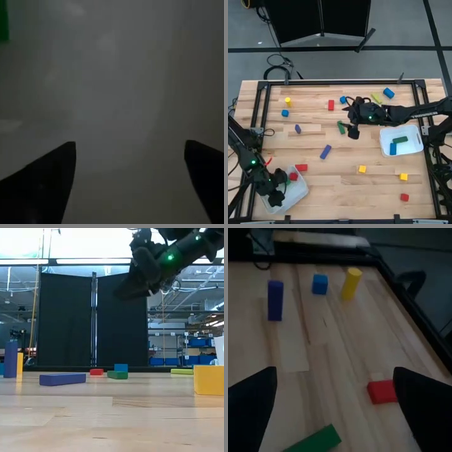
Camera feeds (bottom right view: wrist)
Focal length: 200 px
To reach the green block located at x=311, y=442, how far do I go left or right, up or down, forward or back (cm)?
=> 1.8 centimetres left; 13.6 centimetres down; 8.0 centimetres forward.
